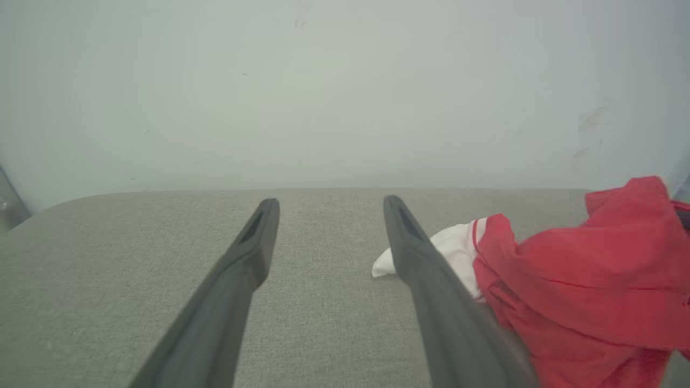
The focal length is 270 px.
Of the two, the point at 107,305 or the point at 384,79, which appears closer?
the point at 107,305

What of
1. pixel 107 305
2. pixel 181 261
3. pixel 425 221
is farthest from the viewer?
pixel 425 221

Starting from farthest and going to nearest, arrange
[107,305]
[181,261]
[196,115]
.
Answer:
[196,115], [181,261], [107,305]

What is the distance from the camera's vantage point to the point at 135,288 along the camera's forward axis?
9.79 inches

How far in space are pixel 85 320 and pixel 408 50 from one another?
23.96 inches

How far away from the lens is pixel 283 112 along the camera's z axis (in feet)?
1.802

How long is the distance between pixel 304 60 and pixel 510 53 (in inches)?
17.14

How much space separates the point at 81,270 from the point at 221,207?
166mm

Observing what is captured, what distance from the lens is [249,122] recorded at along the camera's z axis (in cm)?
55.0

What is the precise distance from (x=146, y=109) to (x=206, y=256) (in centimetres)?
40.3

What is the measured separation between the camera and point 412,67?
21.18 inches

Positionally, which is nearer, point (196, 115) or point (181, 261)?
point (181, 261)

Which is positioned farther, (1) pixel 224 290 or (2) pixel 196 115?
(2) pixel 196 115

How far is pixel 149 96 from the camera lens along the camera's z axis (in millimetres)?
504

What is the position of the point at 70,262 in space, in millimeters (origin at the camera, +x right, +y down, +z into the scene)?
(-297, 84, 272)

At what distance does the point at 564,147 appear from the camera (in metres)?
0.677

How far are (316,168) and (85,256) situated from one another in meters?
0.423

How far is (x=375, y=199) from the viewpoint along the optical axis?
42.7 centimetres

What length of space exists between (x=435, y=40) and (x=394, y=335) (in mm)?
532

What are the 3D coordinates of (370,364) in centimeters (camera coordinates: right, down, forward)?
(2.1, 13.9, 20.2)

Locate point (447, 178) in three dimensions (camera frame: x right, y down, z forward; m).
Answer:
(0.268, -0.020, 0.676)

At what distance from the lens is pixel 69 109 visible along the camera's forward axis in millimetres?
495

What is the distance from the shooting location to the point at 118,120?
51.7 centimetres
